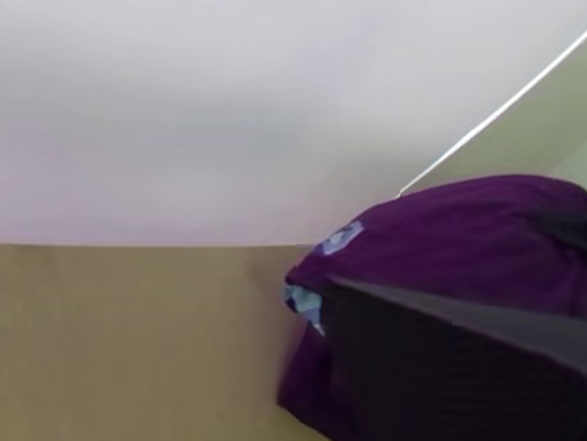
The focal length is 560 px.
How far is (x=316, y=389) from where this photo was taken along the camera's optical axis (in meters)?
0.627

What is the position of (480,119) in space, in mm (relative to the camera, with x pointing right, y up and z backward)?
(399, 196, -1120)

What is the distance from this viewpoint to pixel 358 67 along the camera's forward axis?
2.404 ft

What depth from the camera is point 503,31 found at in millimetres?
846

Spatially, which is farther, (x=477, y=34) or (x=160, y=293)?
(x=477, y=34)

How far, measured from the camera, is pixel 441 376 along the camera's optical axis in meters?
0.078

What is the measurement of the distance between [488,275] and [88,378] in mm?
350

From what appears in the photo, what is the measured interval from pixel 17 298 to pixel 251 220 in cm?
56.7

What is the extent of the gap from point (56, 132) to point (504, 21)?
691 millimetres

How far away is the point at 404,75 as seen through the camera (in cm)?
81.2

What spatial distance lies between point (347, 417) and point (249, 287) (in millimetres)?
204

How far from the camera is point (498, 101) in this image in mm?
1083

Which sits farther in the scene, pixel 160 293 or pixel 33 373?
pixel 160 293

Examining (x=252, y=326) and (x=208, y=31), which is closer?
(x=208, y=31)

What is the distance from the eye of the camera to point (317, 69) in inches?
27.06

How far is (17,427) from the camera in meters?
0.384

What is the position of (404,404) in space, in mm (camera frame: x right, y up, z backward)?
(19, -30, -87)

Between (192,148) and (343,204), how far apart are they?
495mm

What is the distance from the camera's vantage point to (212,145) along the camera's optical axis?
720 mm

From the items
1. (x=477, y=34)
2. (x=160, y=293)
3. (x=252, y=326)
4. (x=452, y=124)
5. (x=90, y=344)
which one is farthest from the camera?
(x=452, y=124)

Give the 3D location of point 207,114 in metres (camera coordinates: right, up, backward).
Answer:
(-0.102, 0.126, -0.657)

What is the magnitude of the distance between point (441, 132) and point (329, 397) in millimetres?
625

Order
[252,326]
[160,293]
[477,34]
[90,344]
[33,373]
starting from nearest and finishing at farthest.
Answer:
[33,373]
[90,344]
[160,293]
[252,326]
[477,34]
